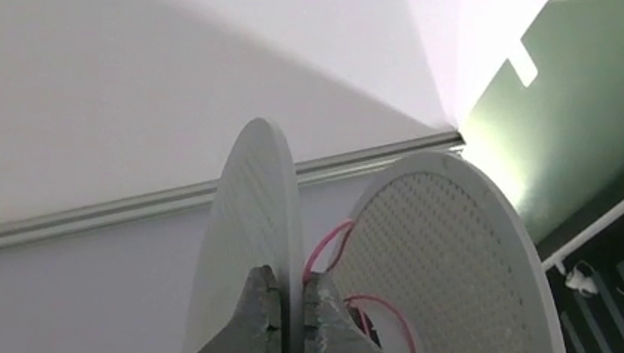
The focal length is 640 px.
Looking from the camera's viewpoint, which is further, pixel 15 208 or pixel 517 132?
pixel 517 132

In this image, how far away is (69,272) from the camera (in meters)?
0.917

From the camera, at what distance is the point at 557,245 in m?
2.457

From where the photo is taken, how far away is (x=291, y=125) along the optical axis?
93.8cm

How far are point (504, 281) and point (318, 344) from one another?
86 mm

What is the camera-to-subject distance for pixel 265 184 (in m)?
0.164

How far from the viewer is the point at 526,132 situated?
1700 millimetres

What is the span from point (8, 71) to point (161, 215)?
1.263 feet

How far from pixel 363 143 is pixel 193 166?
28.9 cm

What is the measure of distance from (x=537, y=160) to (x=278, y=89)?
1261mm

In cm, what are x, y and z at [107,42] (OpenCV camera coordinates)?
(-21.1, -13.8, 66.4)

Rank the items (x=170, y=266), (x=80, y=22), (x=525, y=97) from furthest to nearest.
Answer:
(x=525, y=97)
(x=170, y=266)
(x=80, y=22)

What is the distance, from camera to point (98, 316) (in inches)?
35.20

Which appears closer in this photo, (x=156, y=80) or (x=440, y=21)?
(x=156, y=80)

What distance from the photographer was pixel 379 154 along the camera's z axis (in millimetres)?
1088

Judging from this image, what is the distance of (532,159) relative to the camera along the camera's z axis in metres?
1.869

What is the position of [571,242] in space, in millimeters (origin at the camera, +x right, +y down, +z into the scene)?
(969, 249, 2386)

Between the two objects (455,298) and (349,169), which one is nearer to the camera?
(455,298)

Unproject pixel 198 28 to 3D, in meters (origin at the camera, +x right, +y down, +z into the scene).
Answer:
(-0.123, -0.159, 0.696)

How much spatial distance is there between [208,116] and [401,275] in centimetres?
67.1

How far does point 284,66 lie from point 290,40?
47 millimetres

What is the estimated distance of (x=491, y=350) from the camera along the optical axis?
0.552 ft

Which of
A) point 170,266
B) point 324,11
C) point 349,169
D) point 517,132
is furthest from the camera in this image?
point 517,132
